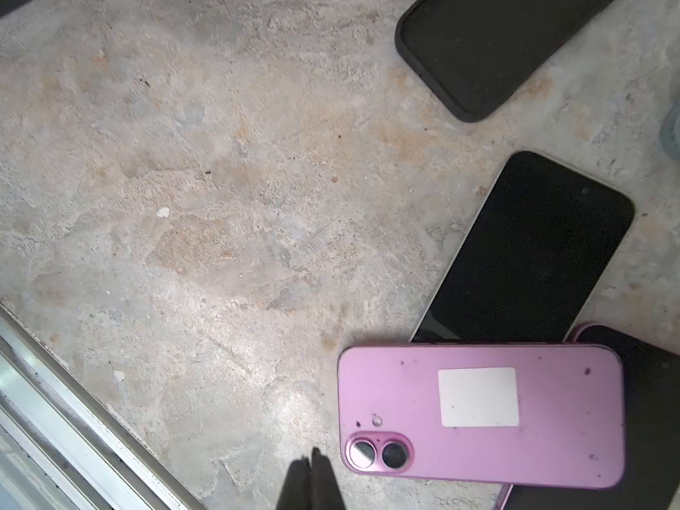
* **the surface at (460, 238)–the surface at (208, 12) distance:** 21 centimetres
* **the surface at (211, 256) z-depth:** 24 centimetres
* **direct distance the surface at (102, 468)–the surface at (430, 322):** 24 centimetres
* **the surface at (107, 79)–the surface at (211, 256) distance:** 14 centimetres
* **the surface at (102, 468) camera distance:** 24 centimetres
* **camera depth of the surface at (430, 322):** 22 centimetres
